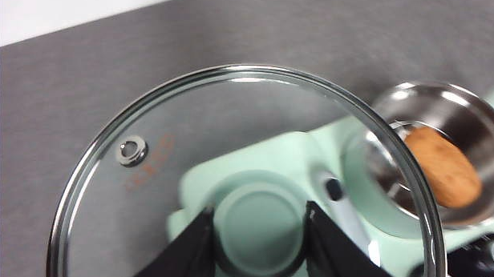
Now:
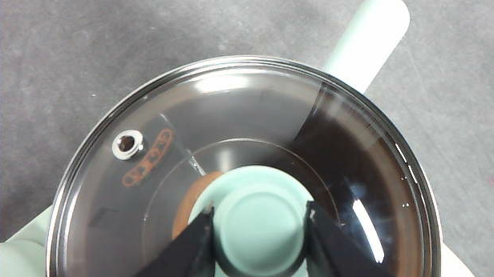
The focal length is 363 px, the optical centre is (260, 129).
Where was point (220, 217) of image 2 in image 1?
moved
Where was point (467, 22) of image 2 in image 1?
out of view
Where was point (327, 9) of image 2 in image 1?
[470, 80]
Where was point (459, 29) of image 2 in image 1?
out of view
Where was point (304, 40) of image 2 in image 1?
hidden
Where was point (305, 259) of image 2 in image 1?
moved
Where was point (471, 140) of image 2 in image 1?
out of view
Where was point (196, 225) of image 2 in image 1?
on the gripper
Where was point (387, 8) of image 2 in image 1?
out of view
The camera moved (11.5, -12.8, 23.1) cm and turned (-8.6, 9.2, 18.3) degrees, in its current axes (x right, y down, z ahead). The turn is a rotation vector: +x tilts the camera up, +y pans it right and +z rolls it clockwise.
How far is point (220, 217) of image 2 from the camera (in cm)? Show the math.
In image 1: it moved, so can't triangulate
Depth by eye ~ 11.0 cm
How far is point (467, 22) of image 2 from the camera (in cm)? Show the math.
In image 1: out of view, so can't triangulate
Depth by eye ~ 36.2 cm
